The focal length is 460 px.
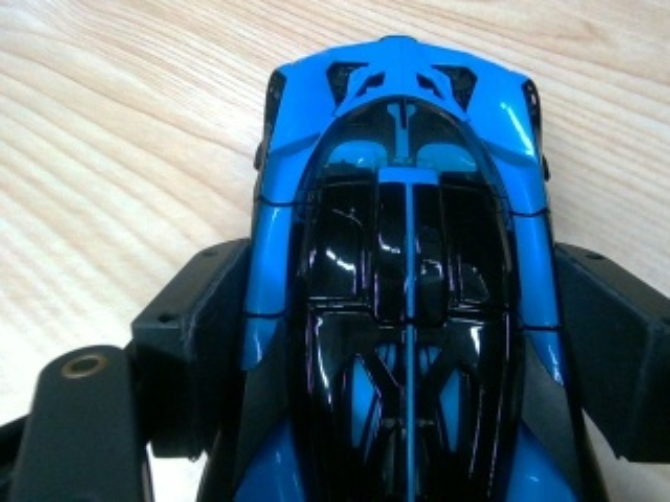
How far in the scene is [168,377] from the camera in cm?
6.3

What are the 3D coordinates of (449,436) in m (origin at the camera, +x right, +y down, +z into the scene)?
(0.017, 0.027, 0.066)

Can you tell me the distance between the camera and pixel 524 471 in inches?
2.61

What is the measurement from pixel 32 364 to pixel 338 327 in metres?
0.10

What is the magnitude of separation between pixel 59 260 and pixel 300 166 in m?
0.09

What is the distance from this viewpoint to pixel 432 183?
7.8 centimetres

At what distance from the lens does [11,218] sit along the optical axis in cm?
14.3

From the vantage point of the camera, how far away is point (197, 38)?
0.535 ft

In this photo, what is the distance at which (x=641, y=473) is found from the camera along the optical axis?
0.09 meters

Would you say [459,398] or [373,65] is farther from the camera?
[373,65]

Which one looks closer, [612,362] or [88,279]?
[612,362]

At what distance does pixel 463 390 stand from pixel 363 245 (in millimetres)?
27

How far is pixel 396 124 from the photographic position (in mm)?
91

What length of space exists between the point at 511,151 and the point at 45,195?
138mm

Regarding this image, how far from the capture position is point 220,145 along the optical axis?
14.5 cm

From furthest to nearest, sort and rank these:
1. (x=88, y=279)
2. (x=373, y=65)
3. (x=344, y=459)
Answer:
(x=88, y=279) > (x=373, y=65) > (x=344, y=459)

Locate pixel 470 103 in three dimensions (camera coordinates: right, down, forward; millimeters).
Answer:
(28, -31, 94)

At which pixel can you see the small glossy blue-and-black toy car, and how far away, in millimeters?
(405, 260), 73 millimeters
